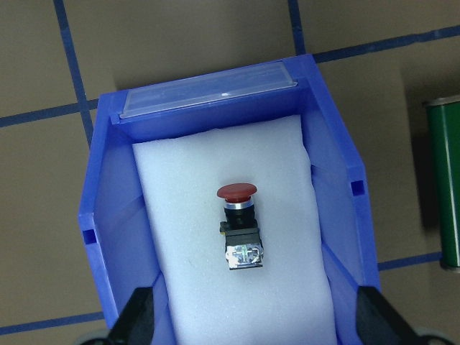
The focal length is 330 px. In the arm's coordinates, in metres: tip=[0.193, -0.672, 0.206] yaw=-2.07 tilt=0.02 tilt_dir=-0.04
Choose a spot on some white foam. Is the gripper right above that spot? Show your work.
White foam: pixel (277, 303)
Where the gripper would land: (248, 220)
Gap right in the picture ≈ 0.030 m
Gap up in the picture ≈ -0.099 m
Picture right, in the arm's axes = (cos(yaw), sin(yaw)) = (cos(-2.07), sin(-2.07)) = (-0.479, -0.878)
Picture up, in the arm's axes = (-sin(yaw), cos(yaw)) = (0.878, -0.479)
Move = gap right × picture right + gap up × picture up = 0.030 × (-0.479, -0.878) + (-0.099) × (0.878, -0.479) = (-0.101, 0.021) m
Goal = tip + move = (0.193, -0.672) + (-0.101, 0.021) = (0.092, -0.651) m
Distance to move = √((-0.101)² + 0.021²) = 0.103 m
Lined up (within 0.02 m)? 0.103 ≥ 0.02, so no
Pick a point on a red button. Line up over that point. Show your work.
Red button: pixel (235, 193)
Where the gripper would land: (248, 220)
Gap right in the picture ≈ -0.012 m
Gap up in the picture ≈ 0.026 m
Picture right, in the arm's axes = (cos(yaw), sin(yaw)) = (cos(-2.07), sin(-2.07)) = (-0.479, -0.878)
Picture up, in the arm's axes = (-sin(yaw), cos(yaw)) = (0.878, -0.479)
Move = gap right × picture right + gap up × picture up = -0.012 × (-0.479, -0.878) + 0.026 × (0.878, -0.479) = (0.029, -0.002) m
Goal = tip + move = (0.193, -0.672) + (0.029, -0.002) = (0.222, -0.674) m
Distance to move = √(0.029² + (-0.002)²) = 0.029 m
Lined up before the move (within 0.02 m)? 0.029 ≥ 0.02, so no
